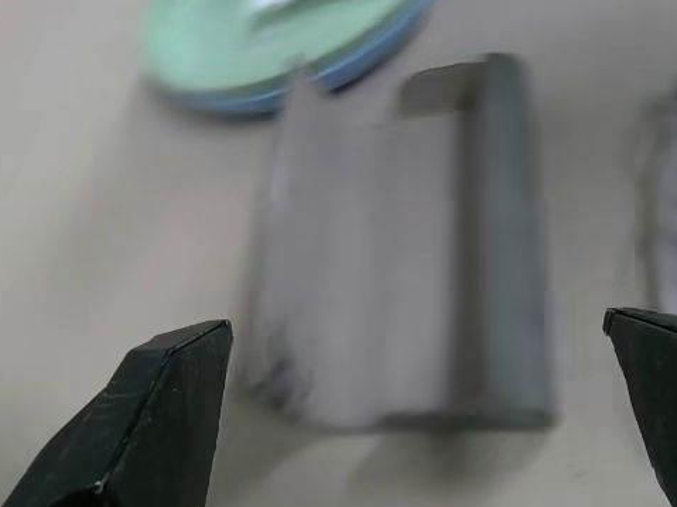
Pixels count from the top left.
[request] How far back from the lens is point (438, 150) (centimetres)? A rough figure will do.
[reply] Close to 24 centimetres.
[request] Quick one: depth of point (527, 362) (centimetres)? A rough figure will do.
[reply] Approximately 17 centimetres.
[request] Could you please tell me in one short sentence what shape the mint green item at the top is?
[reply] The mint green item has a rounded, disc-like shape, though its top is cut off by the photo's edge.
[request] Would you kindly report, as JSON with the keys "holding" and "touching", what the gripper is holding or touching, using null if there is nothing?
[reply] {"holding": null, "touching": null}
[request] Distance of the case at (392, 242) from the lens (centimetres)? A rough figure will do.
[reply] Depth: 23 centimetres.
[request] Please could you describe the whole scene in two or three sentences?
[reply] Two dark gripper fingers reach in from the lower left and lower right over a pale surface, with a blurry grey, roughly rectangular case-like object lying between and beyond them. At the top is a mint green and blue item with something white on it, partly out of view. Part of another greyish object can be seen at the right edge.
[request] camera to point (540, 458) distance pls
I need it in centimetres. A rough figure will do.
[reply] Somewhere near 17 centimetres.
